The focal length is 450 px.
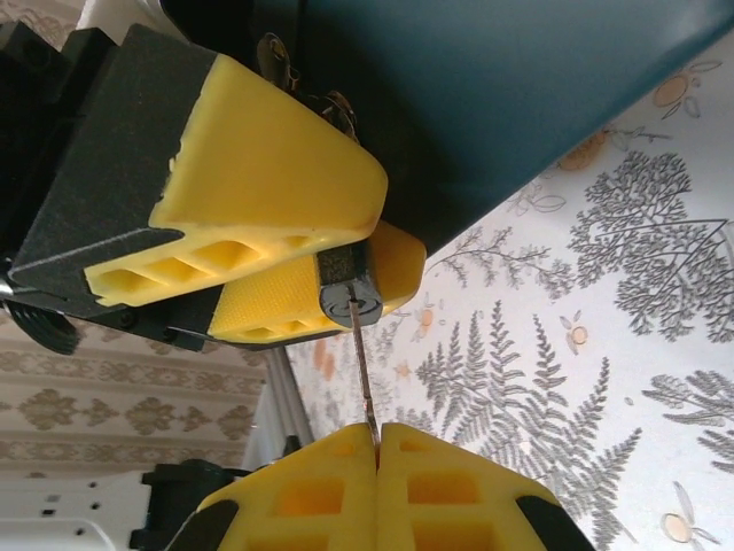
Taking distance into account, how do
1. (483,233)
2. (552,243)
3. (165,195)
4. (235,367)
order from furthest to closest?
(235,367) > (483,233) > (552,243) > (165,195)

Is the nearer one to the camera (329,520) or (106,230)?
(329,520)

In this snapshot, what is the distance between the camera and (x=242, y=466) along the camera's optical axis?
0.759 meters

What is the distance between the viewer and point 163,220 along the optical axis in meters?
0.081

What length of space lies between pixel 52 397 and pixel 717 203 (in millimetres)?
775

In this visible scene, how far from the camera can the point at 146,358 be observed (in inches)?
25.98

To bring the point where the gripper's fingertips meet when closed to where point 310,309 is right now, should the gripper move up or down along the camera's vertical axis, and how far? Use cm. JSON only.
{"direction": "up", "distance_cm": 2.6}

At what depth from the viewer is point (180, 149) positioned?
0.275 feet

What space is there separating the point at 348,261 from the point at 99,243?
0.052m

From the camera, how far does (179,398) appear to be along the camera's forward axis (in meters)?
0.696

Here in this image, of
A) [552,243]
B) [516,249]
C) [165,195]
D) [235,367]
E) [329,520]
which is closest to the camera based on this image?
[329,520]

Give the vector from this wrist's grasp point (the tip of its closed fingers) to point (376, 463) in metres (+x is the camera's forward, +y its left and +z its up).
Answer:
(-0.020, 0.000, 0.005)

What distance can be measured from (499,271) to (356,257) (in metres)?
0.157

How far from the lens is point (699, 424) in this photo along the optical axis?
0.142m

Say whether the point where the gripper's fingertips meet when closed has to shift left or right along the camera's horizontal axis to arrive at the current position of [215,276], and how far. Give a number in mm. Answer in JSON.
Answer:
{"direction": "left", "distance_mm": 36}

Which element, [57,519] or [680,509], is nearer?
[680,509]

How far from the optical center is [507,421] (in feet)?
0.718

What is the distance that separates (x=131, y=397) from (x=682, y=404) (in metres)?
0.714

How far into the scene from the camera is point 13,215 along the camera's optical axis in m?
0.104

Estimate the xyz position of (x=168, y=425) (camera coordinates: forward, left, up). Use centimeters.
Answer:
(70.2, 32.0, -23.7)

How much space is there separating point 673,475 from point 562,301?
7.9cm

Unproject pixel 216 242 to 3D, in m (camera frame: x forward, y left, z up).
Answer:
(0.090, 0.031, 0.006)

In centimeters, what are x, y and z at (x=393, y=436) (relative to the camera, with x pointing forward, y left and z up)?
(8.3, -0.4, -3.0)

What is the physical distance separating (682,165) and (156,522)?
45.0cm

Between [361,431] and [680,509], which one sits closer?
[361,431]

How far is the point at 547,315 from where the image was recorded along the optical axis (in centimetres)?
20.8

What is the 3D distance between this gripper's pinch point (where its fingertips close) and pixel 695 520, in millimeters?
117
